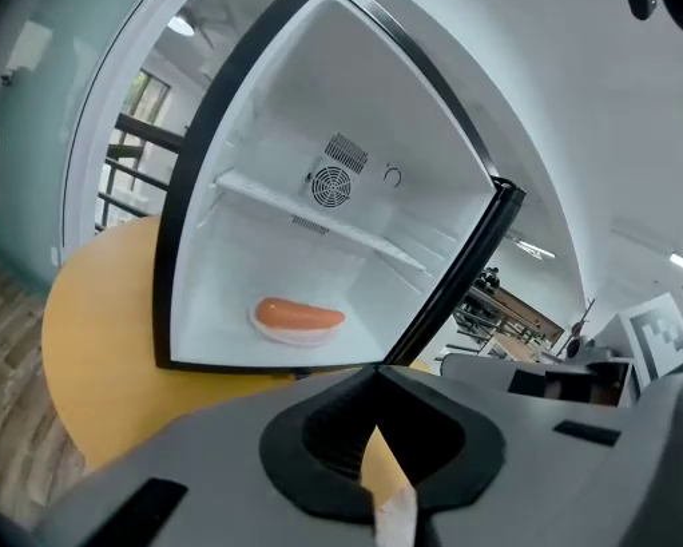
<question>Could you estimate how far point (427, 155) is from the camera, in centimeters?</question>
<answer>I'd estimate 30.4 cm.</answer>
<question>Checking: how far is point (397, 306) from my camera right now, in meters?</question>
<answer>Close to 0.414 m.</answer>
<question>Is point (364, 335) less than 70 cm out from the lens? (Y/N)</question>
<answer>Y</answer>
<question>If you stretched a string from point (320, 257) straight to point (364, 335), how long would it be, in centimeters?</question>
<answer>~20.8 cm</answer>
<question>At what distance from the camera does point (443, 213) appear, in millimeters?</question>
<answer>Roughly 363 mm from the viewpoint.</answer>
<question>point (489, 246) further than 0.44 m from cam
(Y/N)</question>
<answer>N</answer>
